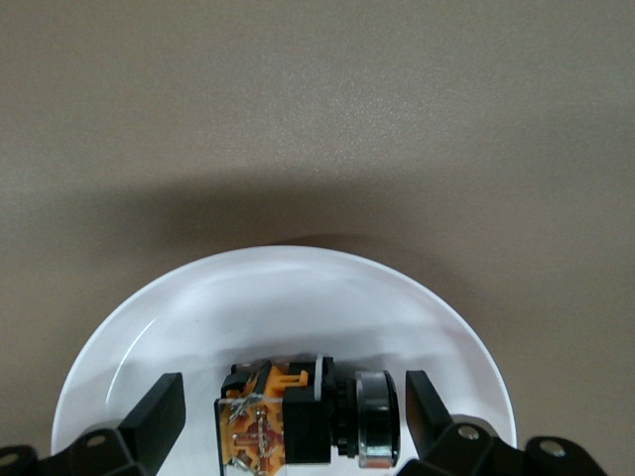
Which way and how far, horizontally and vertically, to line the fingers up with the plate at (298, 297) in meters? Return JSON. Positive means left and up.
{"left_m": -0.002, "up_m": 0.037}
Relative to my fingertips, how far to the side is the orange switch at (298, 416) in meters? Return JSON. Use signs: + is left.
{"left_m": -0.003}
